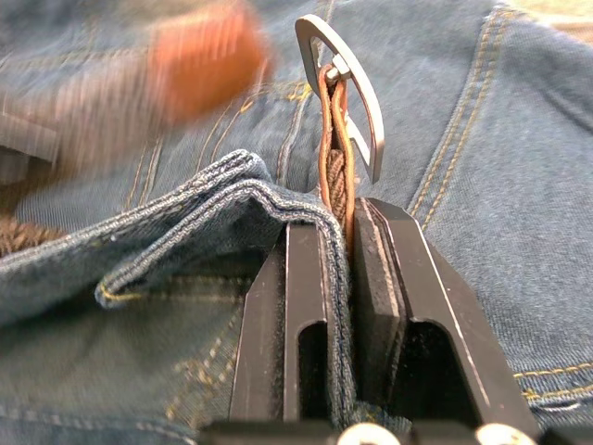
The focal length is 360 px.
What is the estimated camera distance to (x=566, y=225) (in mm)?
119

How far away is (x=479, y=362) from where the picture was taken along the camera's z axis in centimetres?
5.4

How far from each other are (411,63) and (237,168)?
0.436ft

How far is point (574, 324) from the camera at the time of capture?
3.96 inches

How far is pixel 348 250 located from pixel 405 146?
0.312 ft

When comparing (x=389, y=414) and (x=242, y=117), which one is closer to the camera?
(x=389, y=414)

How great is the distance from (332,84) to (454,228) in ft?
0.225

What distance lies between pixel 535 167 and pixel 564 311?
5.9 centimetres

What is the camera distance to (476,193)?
134 millimetres

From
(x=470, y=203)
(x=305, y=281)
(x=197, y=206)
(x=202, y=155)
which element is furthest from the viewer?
(x=202, y=155)

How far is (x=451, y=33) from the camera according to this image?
182 millimetres

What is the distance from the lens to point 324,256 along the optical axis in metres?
0.068

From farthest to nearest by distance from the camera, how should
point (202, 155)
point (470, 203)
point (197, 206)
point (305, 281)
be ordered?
point (202, 155) → point (470, 203) → point (197, 206) → point (305, 281)

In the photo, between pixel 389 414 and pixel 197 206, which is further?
pixel 197 206

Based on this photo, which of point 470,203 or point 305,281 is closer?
point 305,281

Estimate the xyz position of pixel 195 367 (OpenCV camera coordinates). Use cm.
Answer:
(-2.8, 4.1, 10.1)

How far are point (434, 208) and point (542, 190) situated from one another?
3.9 cm

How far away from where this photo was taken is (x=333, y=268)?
0.070 m

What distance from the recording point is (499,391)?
5.3 cm

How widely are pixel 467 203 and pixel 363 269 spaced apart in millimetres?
84

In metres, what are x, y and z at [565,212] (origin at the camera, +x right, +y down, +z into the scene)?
(0.092, -0.002, 0.122)

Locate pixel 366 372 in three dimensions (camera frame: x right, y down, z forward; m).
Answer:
(0.012, 0.027, 0.063)

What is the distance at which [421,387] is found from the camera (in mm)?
61
